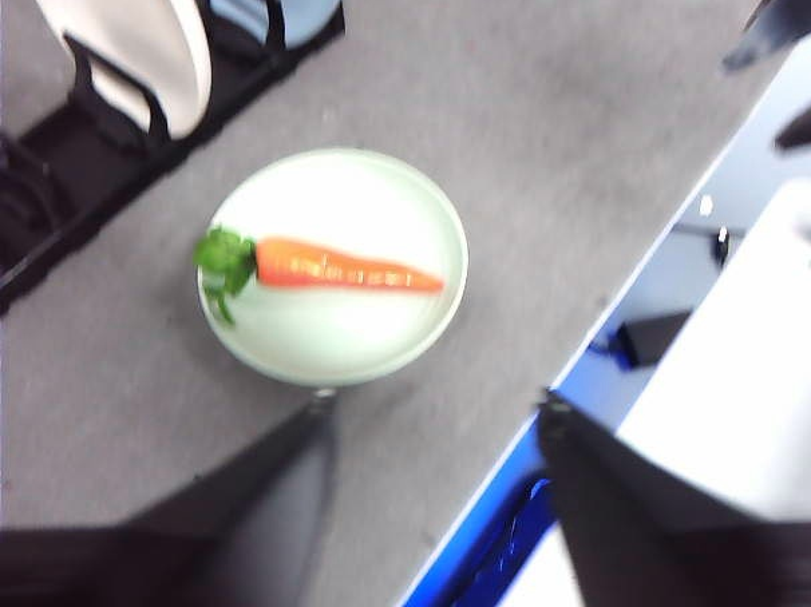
What lateral correction lines the TCP up with the carrot at (x=284, y=262)? A rough figure will do.
left by 12cm
right shift needed to reach the plate at (x=357, y=202)? (Y/N)
N
How far ahead of your fingertips is the carrot at (x=284, y=262), counting only the way the gripper faces? A rough figure will do.
32cm
Quick check: fingertips to the plate at (x=357, y=202), along the approach axis, how far? A rough figure will do.
38cm
